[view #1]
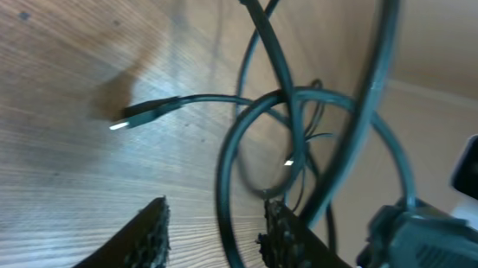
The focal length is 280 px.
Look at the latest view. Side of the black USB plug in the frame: left.
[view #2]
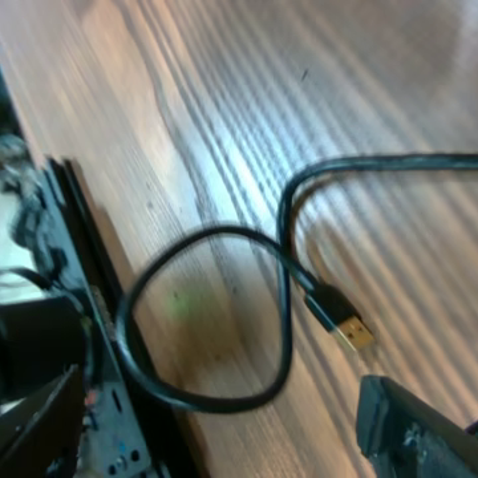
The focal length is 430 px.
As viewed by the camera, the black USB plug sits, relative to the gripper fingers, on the right.
